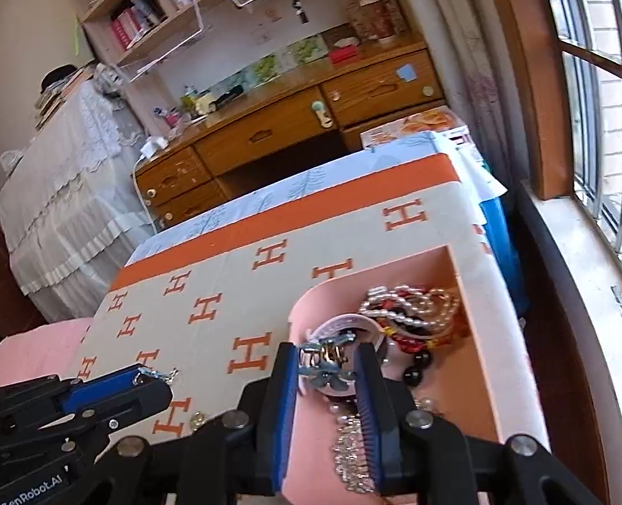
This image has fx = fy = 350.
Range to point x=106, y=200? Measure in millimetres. 1274
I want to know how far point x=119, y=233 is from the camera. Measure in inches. 52.5
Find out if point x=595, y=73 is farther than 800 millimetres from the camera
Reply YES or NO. NO
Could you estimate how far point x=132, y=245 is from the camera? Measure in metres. 1.373
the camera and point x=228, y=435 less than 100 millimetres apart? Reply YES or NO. YES
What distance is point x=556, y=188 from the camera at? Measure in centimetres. 72.2
